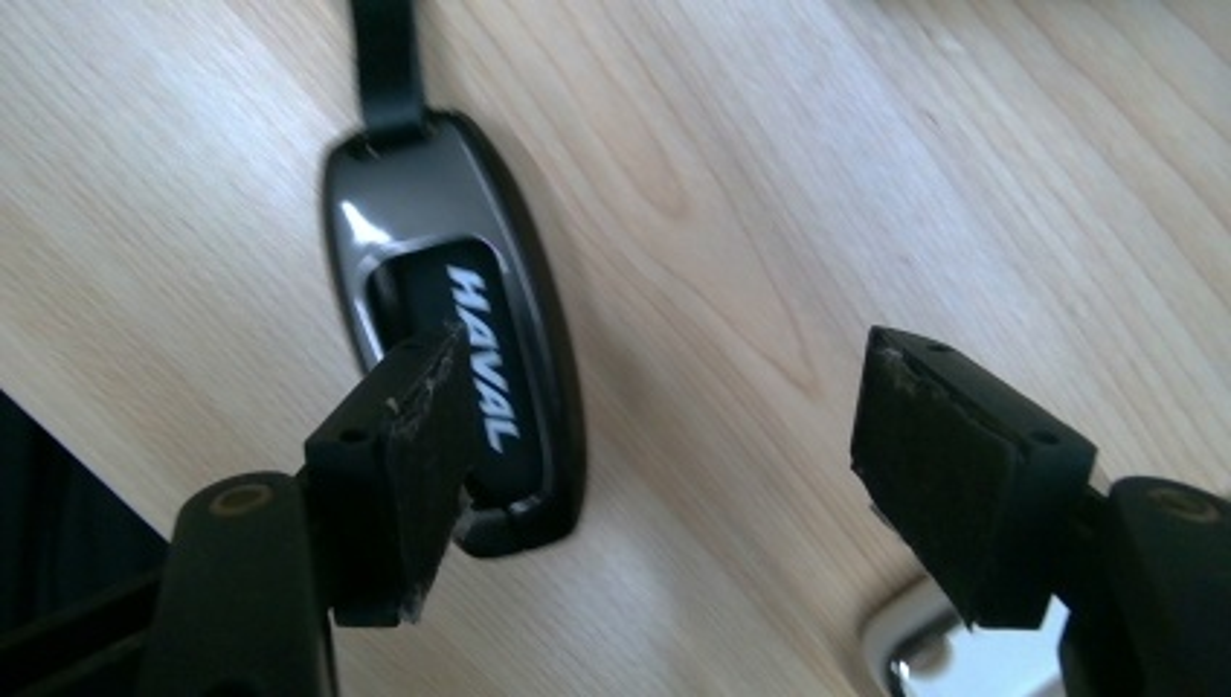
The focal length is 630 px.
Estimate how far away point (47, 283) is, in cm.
12.8
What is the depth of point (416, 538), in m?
0.07
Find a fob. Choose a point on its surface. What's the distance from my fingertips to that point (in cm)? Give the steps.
Where the fingertips would meet: pixel (664, 385), depth ≈ 11.2 cm
Fob: pixel (436, 257), depth ≈ 11.7 cm
Forward = object depth − fingertip depth = 11.7 − 11.2 = 0.5 cm
Right of the fingertips ≈ -4.2 cm
Down from the fingertips ≈ -2.3 cm
Total distance = √(forward² + right² + down²) = √(0.5² + (-4.2)² + (-2.3)²) = 4.8 cm
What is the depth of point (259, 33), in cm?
12.2
